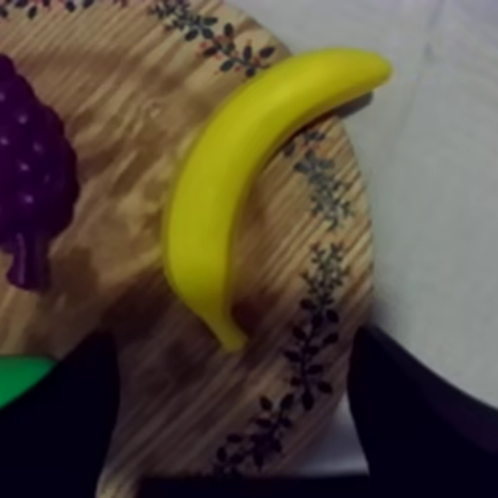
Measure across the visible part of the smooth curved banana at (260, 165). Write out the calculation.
Physical size ≈ 13.4 cm
Opposite edges: (186, 303), (323, 50)
Size in the image = sqrt((323 - 186)^2 + (303 - 50)^2) = 288 px
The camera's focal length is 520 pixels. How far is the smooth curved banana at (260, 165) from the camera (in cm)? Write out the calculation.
Distance from the camera = focal length * physical size / size in the image = 520 * 13.4 / 288 = 24.2 cm
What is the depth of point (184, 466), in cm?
25.1
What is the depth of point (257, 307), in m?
0.250
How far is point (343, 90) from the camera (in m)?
0.222
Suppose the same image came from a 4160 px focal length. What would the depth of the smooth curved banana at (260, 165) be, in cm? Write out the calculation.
Distance from the camera = focal length * physical size / size in the image = 4160 * 13.4 / 288 = 193.6 cm
